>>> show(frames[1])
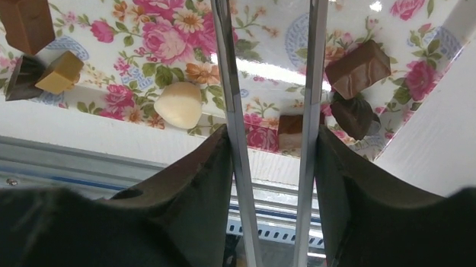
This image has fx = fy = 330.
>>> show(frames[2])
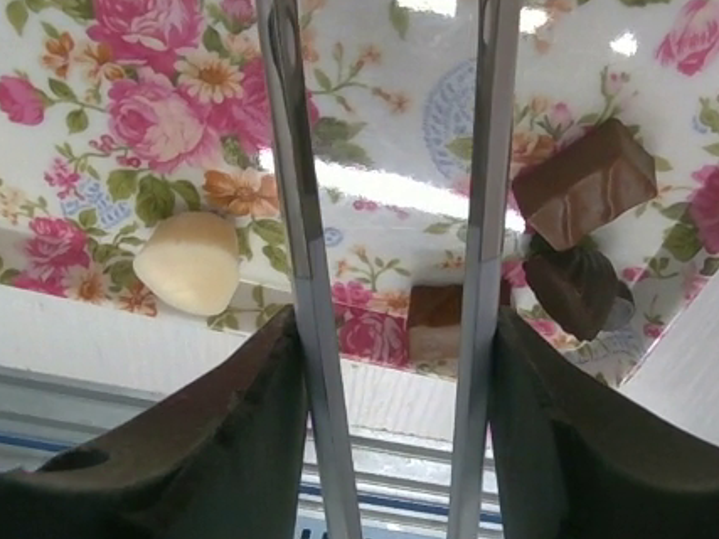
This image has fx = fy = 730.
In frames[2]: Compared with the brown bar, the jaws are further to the left in the image.
